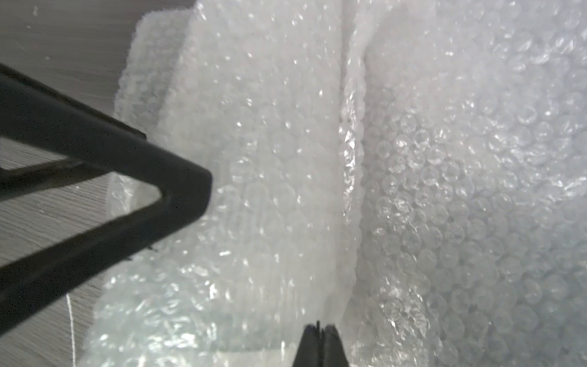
1. Along the viewing direction, how far away is the surface at (63, 38)?
I'd say 32cm.
2. Tell me how far into the scene the surface at (153, 309) sits, measured from the camera.
Around 10cm.
3. Looking at this photo, what's the depth of the surface at (552, 150)?
It's roughly 14cm from the lens.
4. How far does the surface at (505, 140) lie from the point of view of this shot?
The camera is 14cm from the surface at (505, 140).
5. How much farther off is the surface at (472, 10) than the surface at (545, 271)?
I'd say 3cm.
6. What's the length of the vector from the surface at (63, 38) to the surface at (153, 309)?
Close to 34cm.
7. From the viewpoint of this shot, is the surface at (372, 136) under 9cm away? Yes or no?
No.
